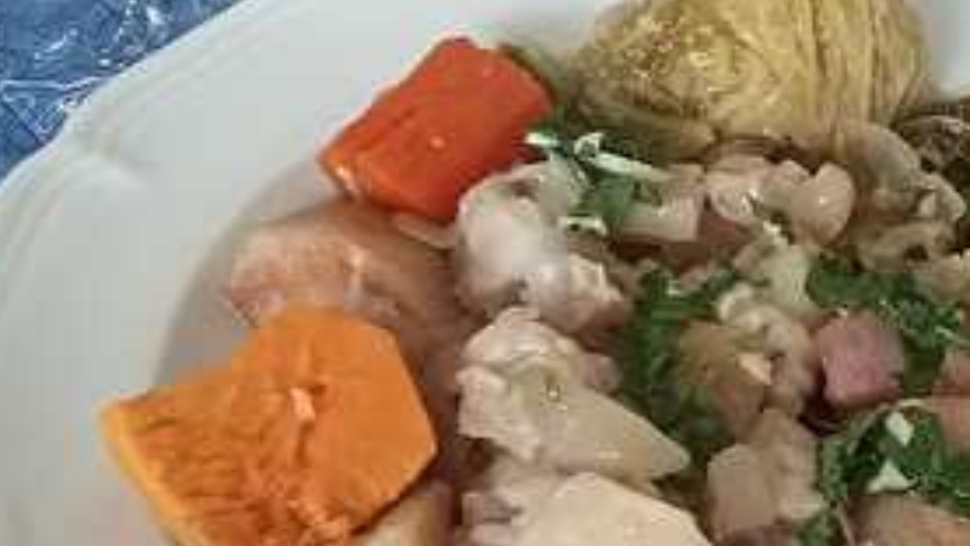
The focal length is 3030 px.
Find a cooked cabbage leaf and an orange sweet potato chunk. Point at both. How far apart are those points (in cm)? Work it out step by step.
Cooked cabbage leaf: pixel (758, 43), depth ~ 58.9 cm
Orange sweet potato chunk: pixel (278, 446), depth ~ 50.7 cm
Gap across the image ~ 11.4 cm
Depth gap = 58.9 - 50.7 = 8.2 cm
Distance = sqrt(gap across the image**2 + depth gap**2) = sqrt(11.4**2 + 8.2**2) = 14.0 cm
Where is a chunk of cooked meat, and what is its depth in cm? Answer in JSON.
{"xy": [348, 274], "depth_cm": 54.2}
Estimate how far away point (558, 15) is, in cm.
61.3
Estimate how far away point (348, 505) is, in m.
0.507
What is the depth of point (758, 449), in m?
0.519
